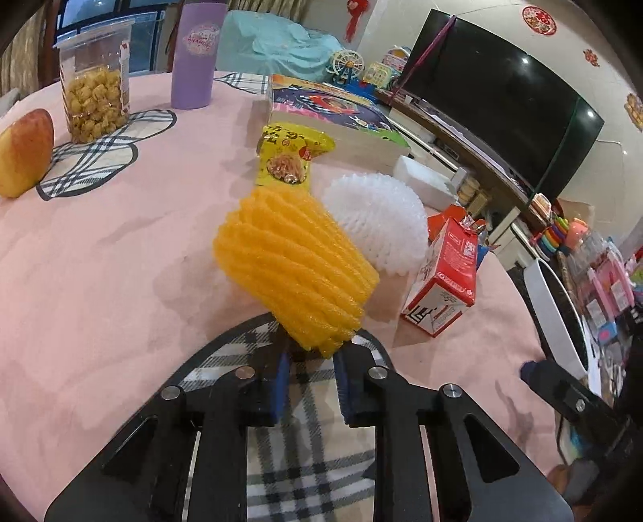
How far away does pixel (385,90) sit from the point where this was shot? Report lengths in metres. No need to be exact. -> Estimated at 1.25 m.
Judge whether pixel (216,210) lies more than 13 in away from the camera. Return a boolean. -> False
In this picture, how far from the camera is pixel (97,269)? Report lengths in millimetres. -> Estimated at 110 mm.
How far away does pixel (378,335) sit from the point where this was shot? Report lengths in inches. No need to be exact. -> It's 6 in away.
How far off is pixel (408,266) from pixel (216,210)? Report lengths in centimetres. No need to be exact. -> It comes to 14 cm.
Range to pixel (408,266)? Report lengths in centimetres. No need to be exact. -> It's roughly 16 cm from the lens.
